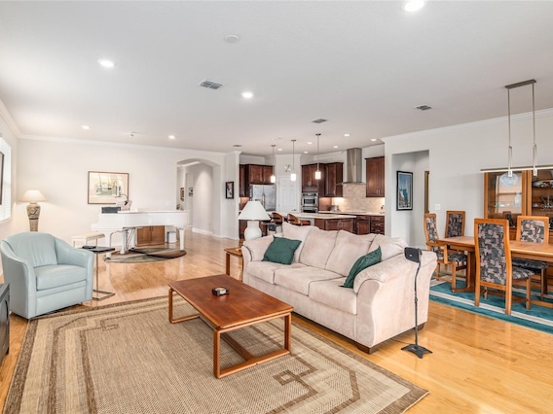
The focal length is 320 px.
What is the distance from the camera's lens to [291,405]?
199 centimetres

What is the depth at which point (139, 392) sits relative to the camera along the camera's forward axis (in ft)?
6.83

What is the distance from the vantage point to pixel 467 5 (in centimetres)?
236

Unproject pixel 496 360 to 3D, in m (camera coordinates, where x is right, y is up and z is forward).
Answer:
(1.77, -1.24, 2.62)

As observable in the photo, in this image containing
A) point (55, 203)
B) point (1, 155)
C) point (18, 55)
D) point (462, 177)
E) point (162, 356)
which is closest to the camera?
point (162, 356)

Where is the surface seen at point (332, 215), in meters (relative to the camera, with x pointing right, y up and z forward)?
(1.49, -0.22, 8.55)

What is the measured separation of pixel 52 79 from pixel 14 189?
13.9ft

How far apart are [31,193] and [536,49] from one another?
28.2 ft

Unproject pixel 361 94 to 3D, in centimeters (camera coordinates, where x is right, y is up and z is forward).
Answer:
(115, 152, 433)

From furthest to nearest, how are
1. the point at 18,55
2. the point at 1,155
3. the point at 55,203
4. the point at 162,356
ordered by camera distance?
the point at 55,203 > the point at 1,155 > the point at 18,55 > the point at 162,356

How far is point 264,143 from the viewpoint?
8118mm

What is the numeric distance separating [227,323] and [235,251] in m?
2.22

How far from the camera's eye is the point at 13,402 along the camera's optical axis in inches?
76.3

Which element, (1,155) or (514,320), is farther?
(1,155)

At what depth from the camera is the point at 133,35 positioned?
2.68 meters

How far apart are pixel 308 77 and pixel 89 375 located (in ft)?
11.6

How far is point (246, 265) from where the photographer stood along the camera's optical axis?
4.18 meters

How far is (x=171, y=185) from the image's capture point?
889cm

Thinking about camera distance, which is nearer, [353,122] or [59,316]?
[59,316]

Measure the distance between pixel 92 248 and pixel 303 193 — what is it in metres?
7.11

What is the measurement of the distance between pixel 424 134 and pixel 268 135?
10.8 feet

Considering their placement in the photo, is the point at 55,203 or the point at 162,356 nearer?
the point at 162,356

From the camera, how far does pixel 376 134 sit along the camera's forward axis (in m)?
7.02
